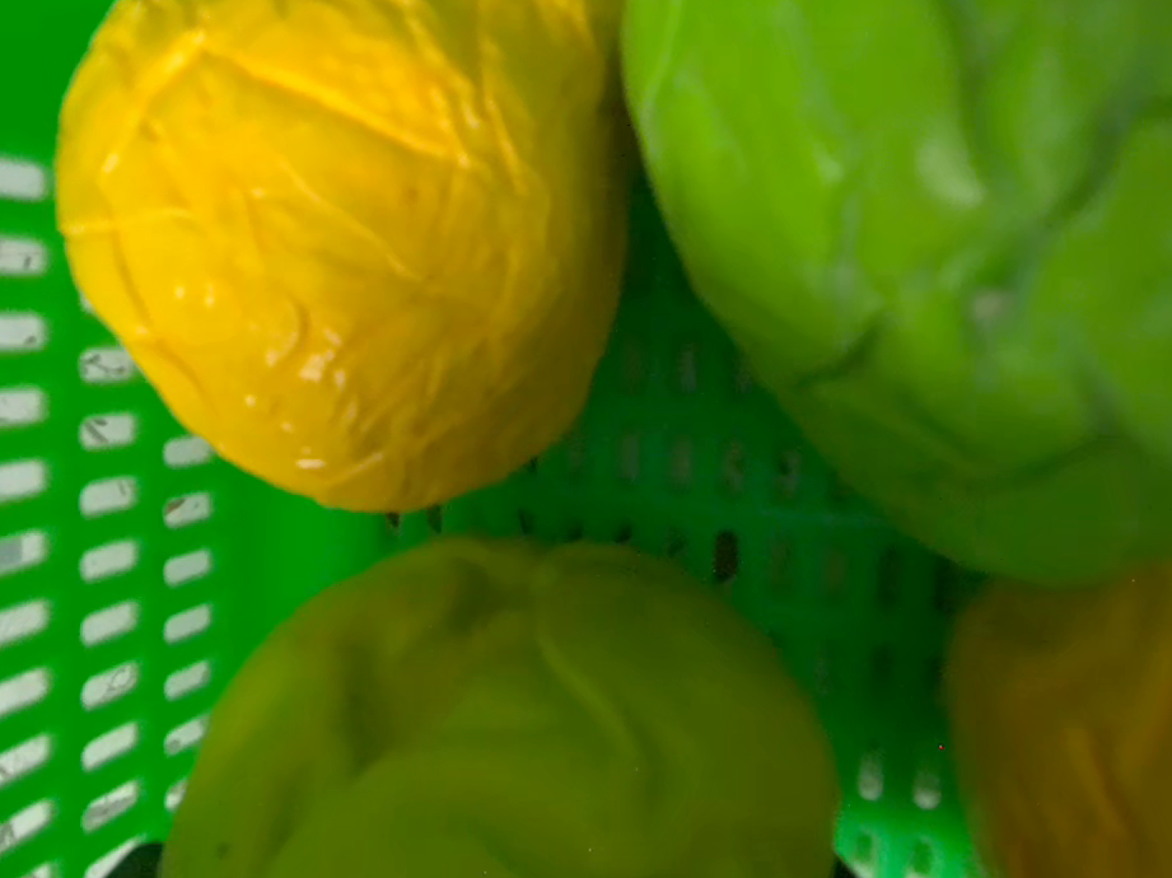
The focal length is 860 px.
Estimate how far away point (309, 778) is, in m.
0.078
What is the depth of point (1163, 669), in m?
0.069
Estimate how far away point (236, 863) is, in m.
0.075
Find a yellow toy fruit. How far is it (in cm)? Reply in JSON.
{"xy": [345, 160], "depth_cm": 6.5}
